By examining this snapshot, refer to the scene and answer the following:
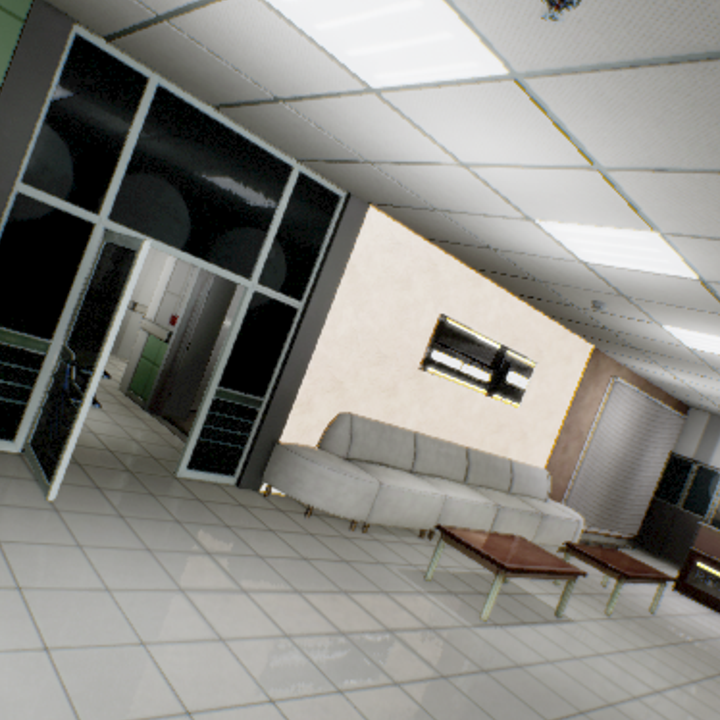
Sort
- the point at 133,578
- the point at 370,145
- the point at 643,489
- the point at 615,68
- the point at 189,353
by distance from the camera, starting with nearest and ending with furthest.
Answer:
1. the point at 615,68
2. the point at 133,578
3. the point at 370,145
4. the point at 189,353
5. the point at 643,489

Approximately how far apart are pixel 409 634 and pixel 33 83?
190 inches

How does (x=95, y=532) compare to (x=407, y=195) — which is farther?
(x=407, y=195)

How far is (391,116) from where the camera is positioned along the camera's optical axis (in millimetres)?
4030

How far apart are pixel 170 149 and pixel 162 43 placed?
3.49 ft

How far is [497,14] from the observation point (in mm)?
2606

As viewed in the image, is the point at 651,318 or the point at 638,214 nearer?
the point at 638,214

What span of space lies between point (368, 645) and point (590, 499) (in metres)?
9.00

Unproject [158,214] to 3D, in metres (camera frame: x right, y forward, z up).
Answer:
(-1.75, 5.13, 1.26)

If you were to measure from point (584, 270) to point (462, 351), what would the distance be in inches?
95.8

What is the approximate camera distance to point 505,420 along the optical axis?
9.60 m

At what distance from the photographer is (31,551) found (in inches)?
136

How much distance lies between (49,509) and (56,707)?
6.38 ft

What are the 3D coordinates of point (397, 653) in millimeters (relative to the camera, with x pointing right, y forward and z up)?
(227, 4193, -1948)

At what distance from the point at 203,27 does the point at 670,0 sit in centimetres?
260

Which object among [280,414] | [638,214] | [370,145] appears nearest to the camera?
[638,214]

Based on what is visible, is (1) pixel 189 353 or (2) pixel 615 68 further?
(1) pixel 189 353

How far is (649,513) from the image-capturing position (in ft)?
45.8

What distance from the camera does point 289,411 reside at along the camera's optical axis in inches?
260

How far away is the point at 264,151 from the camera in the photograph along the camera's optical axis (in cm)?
567

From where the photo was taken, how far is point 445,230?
6491mm

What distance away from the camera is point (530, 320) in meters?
9.32

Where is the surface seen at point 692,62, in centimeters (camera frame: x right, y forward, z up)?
(128, 253, 116)
